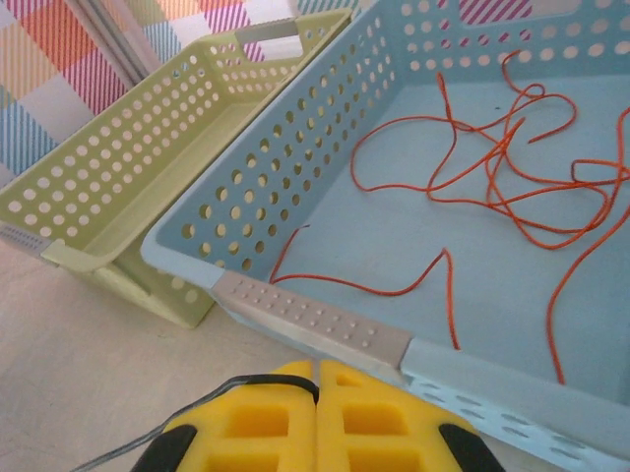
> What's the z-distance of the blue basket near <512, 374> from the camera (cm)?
That's 9.3 centimeters.
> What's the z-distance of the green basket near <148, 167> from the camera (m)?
Its depth is about 0.408 meters.
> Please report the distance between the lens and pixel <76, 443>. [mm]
That's 225 millimeters.
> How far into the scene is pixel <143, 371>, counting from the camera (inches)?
Somewhere near 9.6 inches.
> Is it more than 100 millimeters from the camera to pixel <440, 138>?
Yes.
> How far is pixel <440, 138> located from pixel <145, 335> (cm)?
Approximately 25.8 centimeters.
